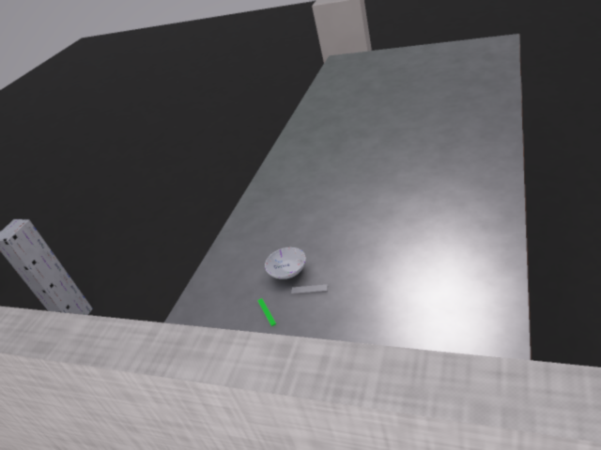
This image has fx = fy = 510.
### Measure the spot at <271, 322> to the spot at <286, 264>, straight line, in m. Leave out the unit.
0.16

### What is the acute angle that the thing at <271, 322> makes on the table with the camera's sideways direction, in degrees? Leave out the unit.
66

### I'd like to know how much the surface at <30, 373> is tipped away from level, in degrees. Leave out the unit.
90

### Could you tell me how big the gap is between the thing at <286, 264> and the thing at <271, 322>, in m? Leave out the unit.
0.05

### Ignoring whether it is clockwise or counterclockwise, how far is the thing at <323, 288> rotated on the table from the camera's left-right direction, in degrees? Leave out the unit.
6

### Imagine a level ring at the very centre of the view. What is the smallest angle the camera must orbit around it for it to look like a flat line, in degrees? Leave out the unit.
37

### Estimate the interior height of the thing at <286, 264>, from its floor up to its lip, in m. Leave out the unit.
0.02

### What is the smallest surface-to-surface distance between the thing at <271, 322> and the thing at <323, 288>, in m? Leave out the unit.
0.06

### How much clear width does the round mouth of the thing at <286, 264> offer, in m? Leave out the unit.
0.09

